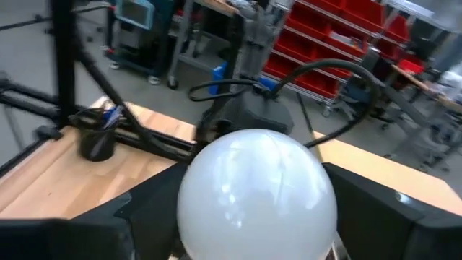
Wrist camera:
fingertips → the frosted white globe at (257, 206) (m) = 0.03
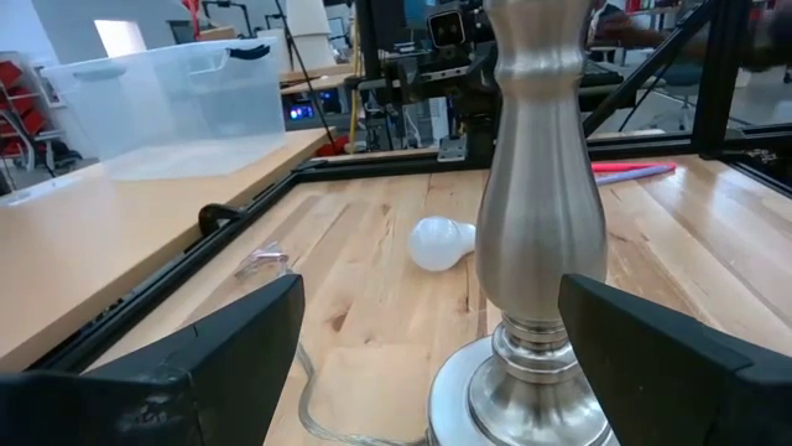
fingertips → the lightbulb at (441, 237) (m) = 0.31
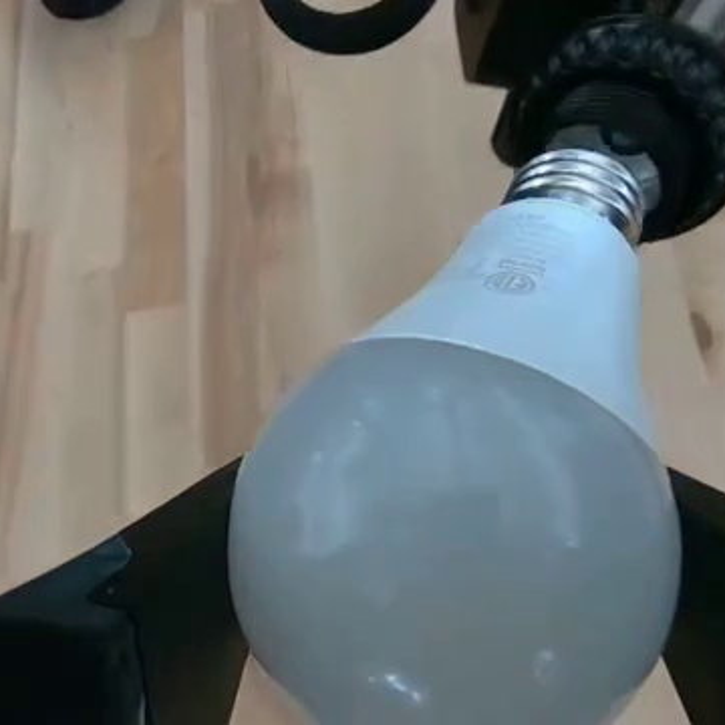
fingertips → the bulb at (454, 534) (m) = 0.04
